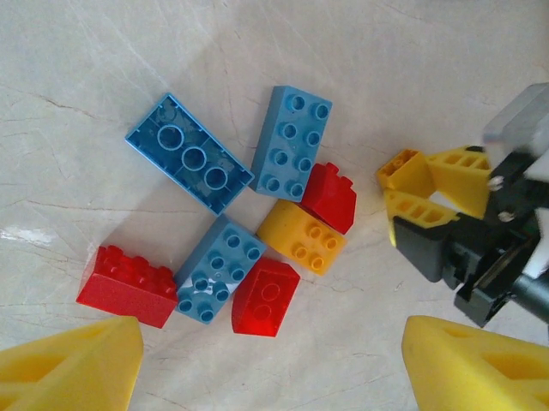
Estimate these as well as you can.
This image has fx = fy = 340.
Relative to the end effector, the yellow brick at 302,235 falls on the right.
In this image, the depth of the yellow brick at 302,235 is roughly 220 mm.
